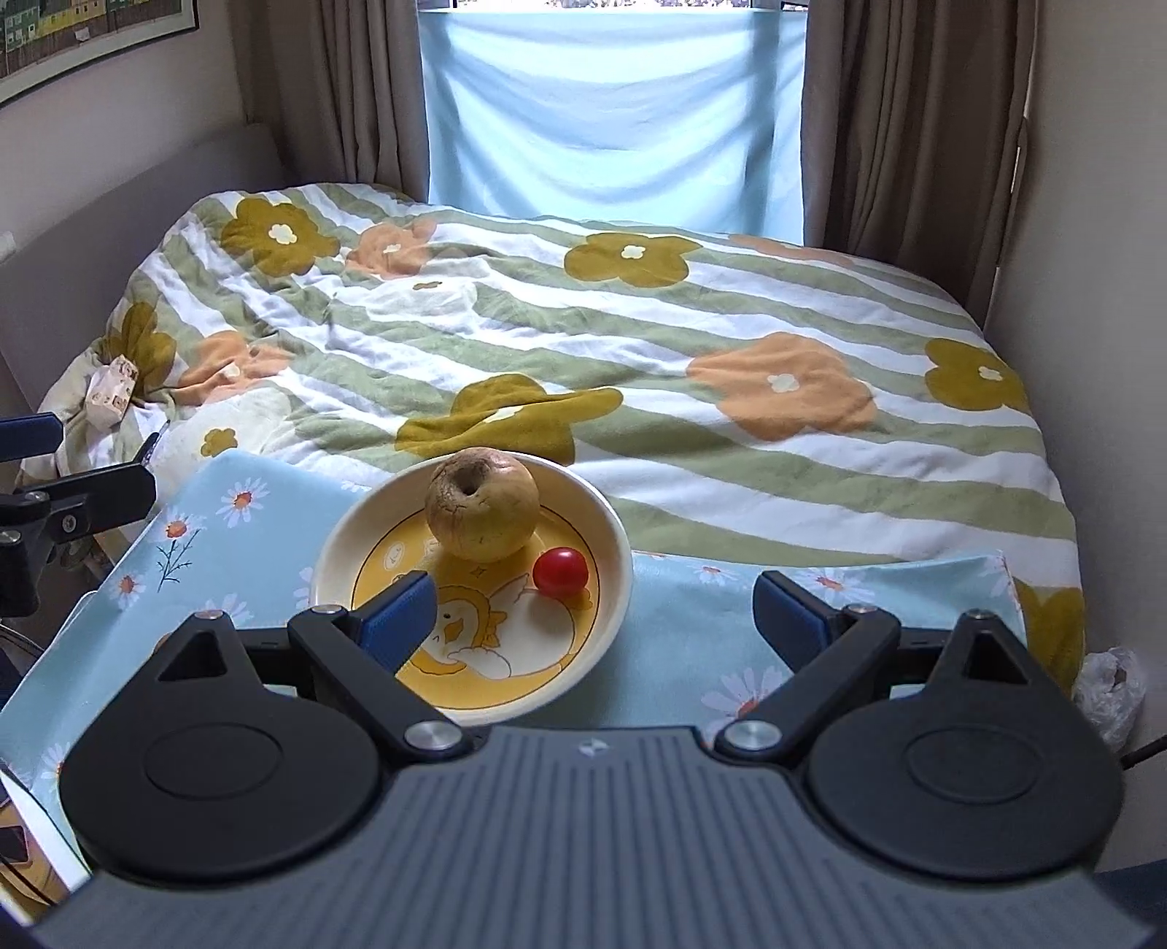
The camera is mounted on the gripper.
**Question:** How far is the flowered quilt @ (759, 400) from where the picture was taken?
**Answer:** 29.0 inches

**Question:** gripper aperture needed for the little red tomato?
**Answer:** 1.3 inches

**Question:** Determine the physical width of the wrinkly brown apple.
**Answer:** 2.7 inches

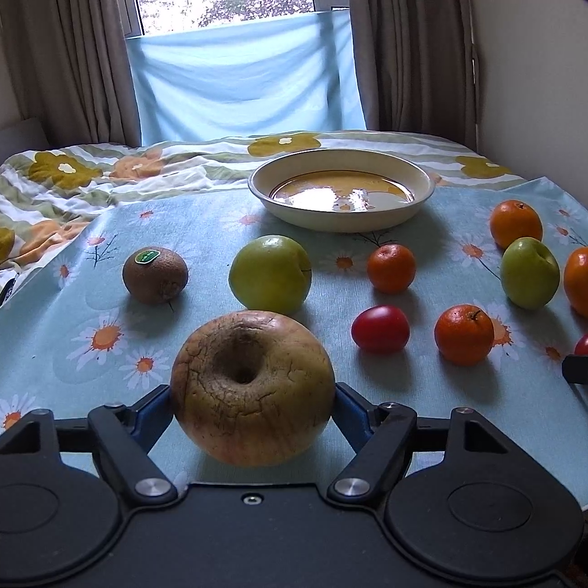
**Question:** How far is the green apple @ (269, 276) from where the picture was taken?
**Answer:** 8.1 inches

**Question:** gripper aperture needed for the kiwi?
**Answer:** 1.9 inches

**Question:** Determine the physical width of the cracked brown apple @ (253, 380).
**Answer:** 2.5 inches

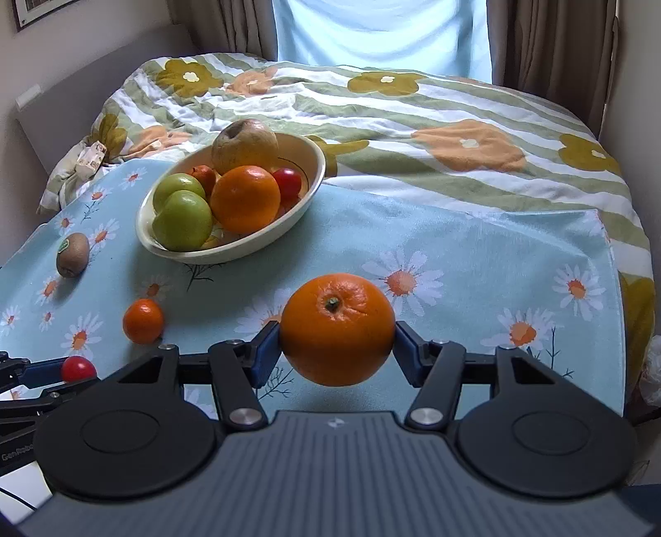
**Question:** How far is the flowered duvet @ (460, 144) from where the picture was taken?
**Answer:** 25.7 inches

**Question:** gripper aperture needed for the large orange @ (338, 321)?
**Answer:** 1.8 inches

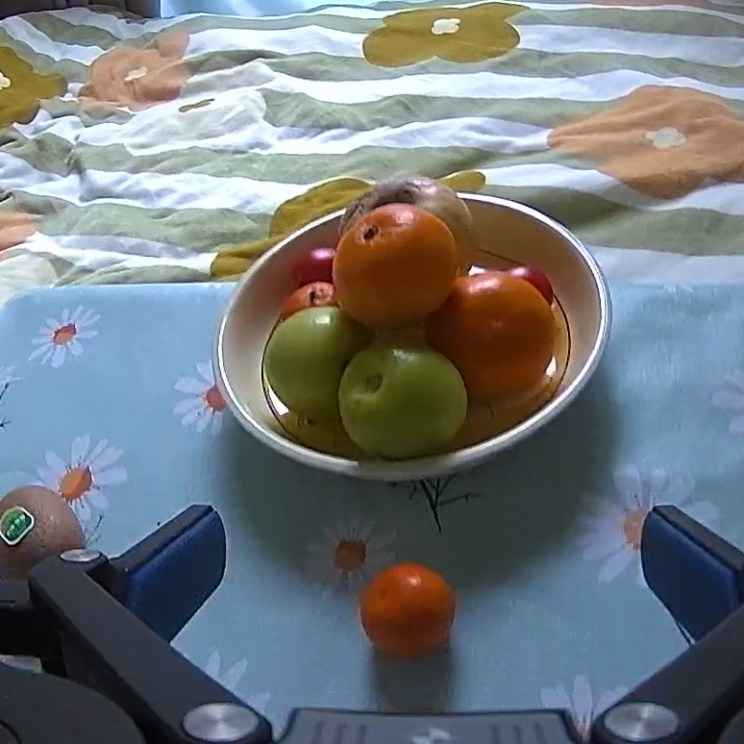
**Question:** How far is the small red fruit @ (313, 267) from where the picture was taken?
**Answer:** 15.6 inches

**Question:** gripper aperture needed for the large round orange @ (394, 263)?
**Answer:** 2.1 inches

